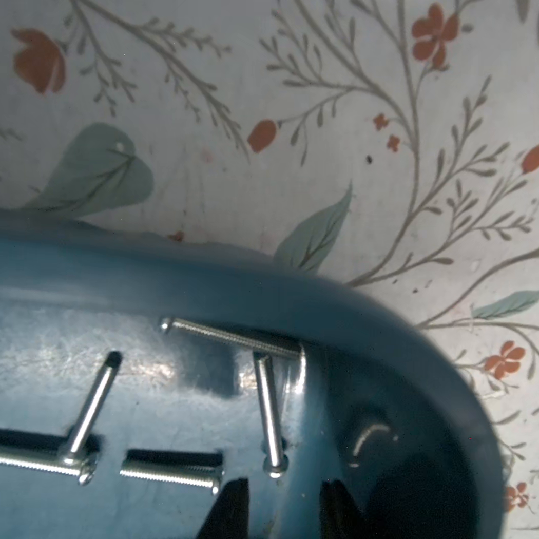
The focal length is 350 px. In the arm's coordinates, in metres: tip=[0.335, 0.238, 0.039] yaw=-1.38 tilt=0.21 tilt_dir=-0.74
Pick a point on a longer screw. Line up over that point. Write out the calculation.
Longer screw: at (231, 338)
Spot straight below the gripper: (277, 430)
Gap right in the image ≈ -0.015 m
Gap up in the image ≈ 0.034 m
Image right, in the arm's axes = (cos(yaw), sin(yaw)) = (cos(-1.38), sin(-1.38)) = (0.190, -0.982)
Image up, in the arm's axes = (-sin(yaw), cos(yaw)) = (0.982, 0.190)
Move = gap right × image right + gap up × image up = -0.015 × (0.190, -0.982) + 0.034 × (0.982, 0.190) = (0.031, 0.021) m
Target = tip + move = (0.335, 0.238) + (0.031, 0.021) = (0.366, 0.259) m
Length of the move = √(0.031² + 0.021²) = 0.037 m
Lined up to begin with (within 0.02 m)? 0.037 ≥ 0.02, so no
